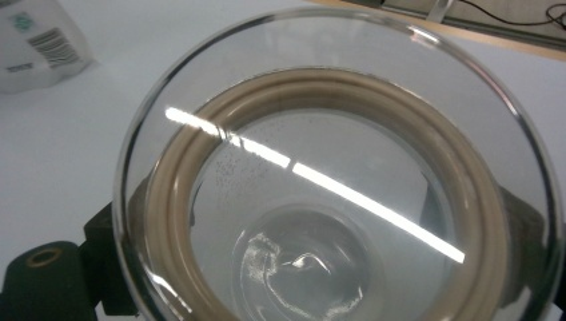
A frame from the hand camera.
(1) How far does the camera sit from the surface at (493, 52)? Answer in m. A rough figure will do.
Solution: 0.25 m
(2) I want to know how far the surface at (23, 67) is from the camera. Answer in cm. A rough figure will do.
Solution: 24 cm
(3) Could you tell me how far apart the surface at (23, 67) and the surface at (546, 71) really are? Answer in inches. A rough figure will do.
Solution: 17 in
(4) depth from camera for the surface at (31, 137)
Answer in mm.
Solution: 225 mm
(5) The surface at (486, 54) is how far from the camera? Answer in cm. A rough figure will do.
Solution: 25 cm
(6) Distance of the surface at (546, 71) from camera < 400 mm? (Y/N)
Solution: Y
